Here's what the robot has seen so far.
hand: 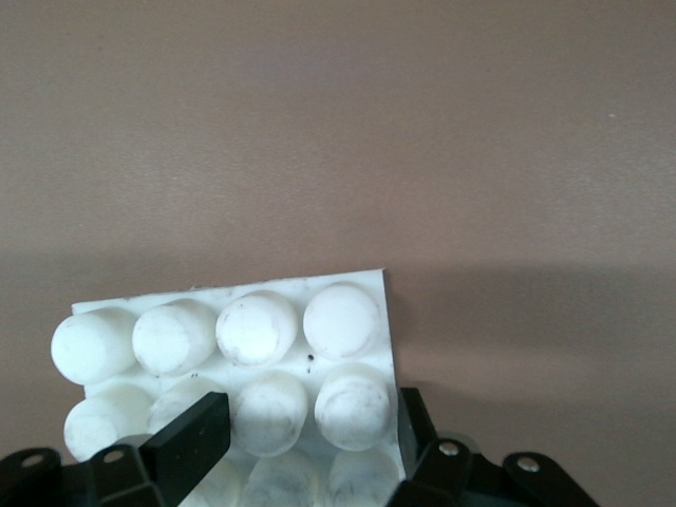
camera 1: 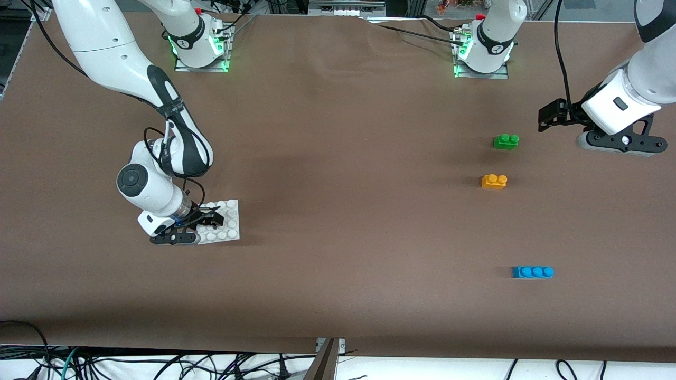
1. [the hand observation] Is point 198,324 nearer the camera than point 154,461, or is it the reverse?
Point 154,461
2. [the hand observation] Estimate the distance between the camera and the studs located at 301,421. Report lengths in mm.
144 mm
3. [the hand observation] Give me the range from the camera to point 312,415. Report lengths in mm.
153 mm
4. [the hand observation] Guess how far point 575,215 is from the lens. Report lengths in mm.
153 mm
